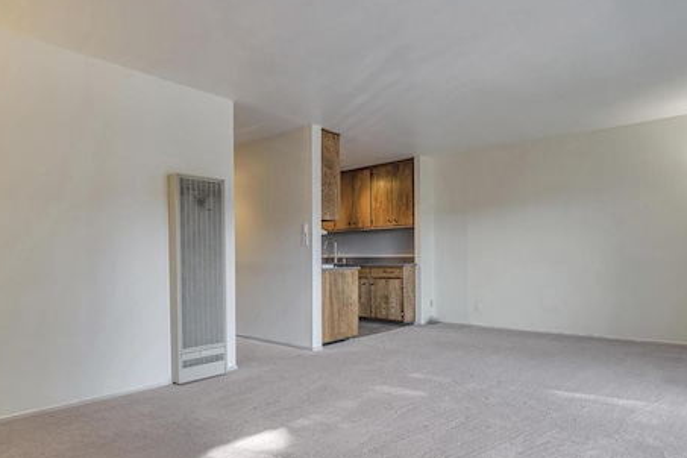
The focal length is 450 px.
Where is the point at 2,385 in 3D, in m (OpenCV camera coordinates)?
(-2.09, 0.98, 3.09)

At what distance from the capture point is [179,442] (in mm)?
2632

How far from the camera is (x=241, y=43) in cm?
315

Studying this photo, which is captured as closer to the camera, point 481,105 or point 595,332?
point 481,105

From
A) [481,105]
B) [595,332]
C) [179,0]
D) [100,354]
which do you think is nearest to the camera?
[179,0]

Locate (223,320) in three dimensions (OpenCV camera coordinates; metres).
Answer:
(-1.02, 0.80, 4.13)

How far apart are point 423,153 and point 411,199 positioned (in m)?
0.70

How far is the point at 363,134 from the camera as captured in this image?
217 inches

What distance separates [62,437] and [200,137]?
2.43 meters

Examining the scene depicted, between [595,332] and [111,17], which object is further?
[595,332]

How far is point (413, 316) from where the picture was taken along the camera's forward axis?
661 cm

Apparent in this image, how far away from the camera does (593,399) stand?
9.70ft

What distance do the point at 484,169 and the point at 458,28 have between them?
3.71m

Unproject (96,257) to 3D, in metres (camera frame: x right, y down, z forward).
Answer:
(-1.75, 0.20, 3.51)

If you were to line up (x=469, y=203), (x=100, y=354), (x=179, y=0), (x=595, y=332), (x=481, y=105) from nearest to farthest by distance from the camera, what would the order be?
(x=179, y=0) → (x=100, y=354) → (x=481, y=105) → (x=595, y=332) → (x=469, y=203)

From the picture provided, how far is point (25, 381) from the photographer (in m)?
3.18

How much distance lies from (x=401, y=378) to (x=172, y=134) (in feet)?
9.07

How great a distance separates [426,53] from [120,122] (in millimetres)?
2347

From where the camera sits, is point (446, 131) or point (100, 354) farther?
point (446, 131)

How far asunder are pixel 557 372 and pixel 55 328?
3800 millimetres

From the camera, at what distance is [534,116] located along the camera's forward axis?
462 centimetres

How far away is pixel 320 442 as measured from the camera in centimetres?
251

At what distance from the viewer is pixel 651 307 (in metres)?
4.67
